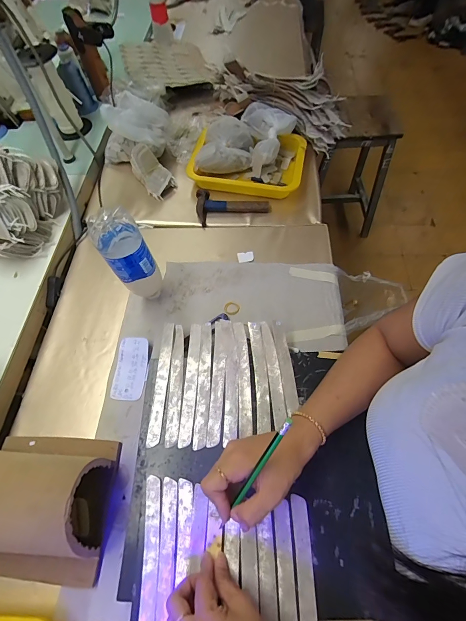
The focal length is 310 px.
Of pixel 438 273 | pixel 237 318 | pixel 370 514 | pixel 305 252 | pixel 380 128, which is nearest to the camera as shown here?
pixel 438 273

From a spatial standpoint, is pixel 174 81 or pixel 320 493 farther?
pixel 174 81

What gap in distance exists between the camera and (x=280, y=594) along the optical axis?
346 mm

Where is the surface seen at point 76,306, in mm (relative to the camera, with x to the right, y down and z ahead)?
(-293, -8, 582)

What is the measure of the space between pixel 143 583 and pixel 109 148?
2.708 feet

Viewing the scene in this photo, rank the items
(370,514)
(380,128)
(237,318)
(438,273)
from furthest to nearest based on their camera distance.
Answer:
(380,128), (237,318), (370,514), (438,273)

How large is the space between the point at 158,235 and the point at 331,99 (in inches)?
20.86

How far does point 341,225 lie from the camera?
1578 mm

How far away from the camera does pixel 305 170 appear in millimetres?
698

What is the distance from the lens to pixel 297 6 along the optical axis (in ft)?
3.904

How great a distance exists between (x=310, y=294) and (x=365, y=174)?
1.261m

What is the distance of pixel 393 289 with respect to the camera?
2.263 ft

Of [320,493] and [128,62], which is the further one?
[128,62]

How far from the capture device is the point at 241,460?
318 mm

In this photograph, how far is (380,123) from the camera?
1173 mm

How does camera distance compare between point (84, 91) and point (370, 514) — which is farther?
point (84, 91)

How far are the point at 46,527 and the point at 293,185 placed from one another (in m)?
0.686

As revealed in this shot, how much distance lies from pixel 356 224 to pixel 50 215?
4.548ft

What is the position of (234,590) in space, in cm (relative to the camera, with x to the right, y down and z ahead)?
(0.2, 28.5, 31.8)

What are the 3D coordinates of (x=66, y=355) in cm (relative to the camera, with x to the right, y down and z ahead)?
(-29.1, 7.8, 54.1)

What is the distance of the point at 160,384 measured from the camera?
459mm

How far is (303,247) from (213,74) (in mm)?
457

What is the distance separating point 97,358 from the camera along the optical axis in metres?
0.535
